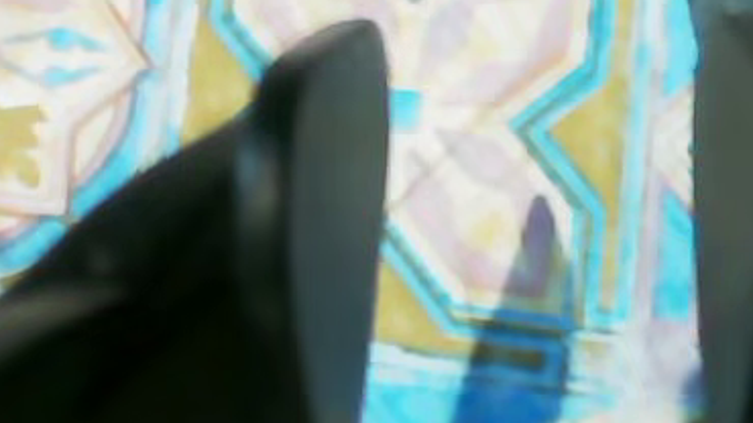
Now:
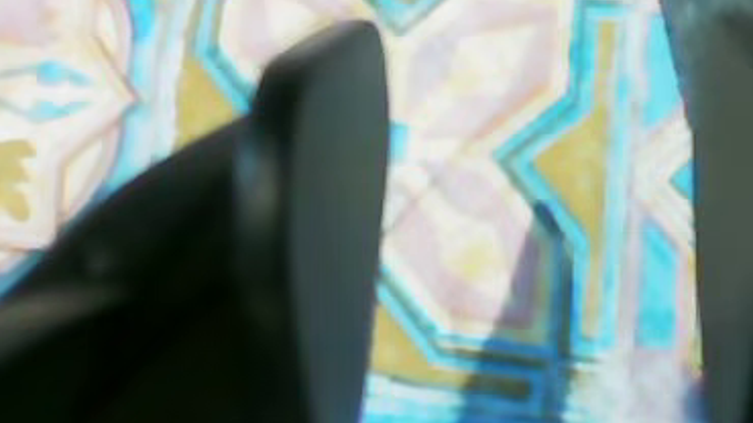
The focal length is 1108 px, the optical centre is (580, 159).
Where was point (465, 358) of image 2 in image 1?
[478, 328]
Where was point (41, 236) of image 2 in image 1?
[52, 203]
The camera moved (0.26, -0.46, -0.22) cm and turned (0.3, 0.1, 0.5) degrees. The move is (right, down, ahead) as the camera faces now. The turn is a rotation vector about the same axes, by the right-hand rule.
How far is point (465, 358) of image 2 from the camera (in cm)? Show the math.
In image 1: (478, 328)
Lens distortion: small
Without the rotation = (478, 328) rotated by (-0.3, -0.1, -0.5) degrees = (477, 335)
Disparity in y = 335 - 358 = -23 px
Pixels from centre = 335 - 159 = 176 px
Depth = (focal length × move down - pixels from centre × move ahead) / disparity = (1108 × (-0.46) - 176 × (-0.22)) / (-23) = (-509.68 - (-38.72)) / (-23) = -470.96 / (-23) = 20.5 cm
